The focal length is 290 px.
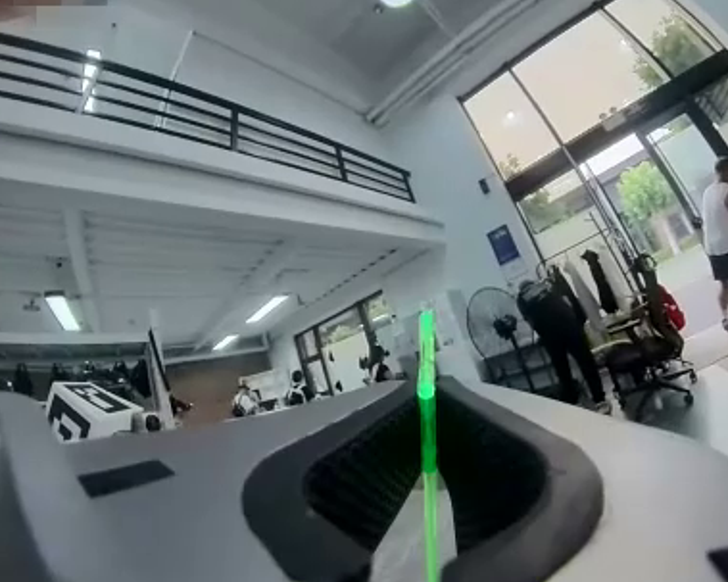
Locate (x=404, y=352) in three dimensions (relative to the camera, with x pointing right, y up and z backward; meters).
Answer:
(0.515, -0.823, -3.866)

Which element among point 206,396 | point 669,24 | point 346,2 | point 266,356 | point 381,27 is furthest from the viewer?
point 266,356

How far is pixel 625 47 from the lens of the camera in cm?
189.0

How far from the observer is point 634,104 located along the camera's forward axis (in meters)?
1.966

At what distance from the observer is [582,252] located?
2570 mm

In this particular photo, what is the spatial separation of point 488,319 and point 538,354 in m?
0.987

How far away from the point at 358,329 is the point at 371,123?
3.576 m

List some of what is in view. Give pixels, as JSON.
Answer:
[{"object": "stick", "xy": [431, 477]}]

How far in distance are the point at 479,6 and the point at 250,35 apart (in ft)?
10.913

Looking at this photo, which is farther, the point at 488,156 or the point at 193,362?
the point at 193,362

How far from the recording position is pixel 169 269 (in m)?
3.091

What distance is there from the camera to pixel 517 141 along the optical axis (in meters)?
3.221

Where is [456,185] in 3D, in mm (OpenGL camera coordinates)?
(1257, 1460, -3696)

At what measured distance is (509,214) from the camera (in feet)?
10.422

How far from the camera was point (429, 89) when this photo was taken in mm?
3704

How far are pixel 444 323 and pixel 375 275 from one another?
1.612 meters

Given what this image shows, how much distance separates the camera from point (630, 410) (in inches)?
66.76

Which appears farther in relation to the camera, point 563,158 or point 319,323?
point 319,323
